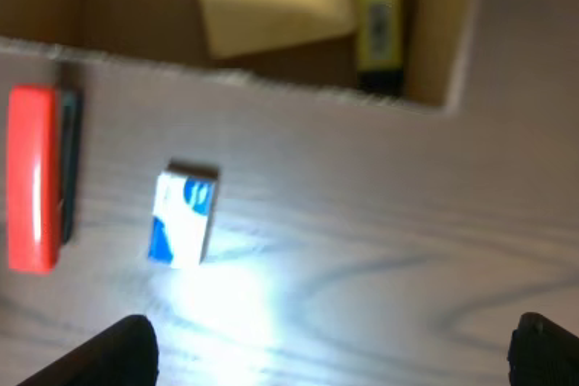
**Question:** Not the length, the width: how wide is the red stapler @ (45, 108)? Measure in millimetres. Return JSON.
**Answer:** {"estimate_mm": 38}

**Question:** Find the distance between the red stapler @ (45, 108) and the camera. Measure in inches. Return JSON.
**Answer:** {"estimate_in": 9.0}

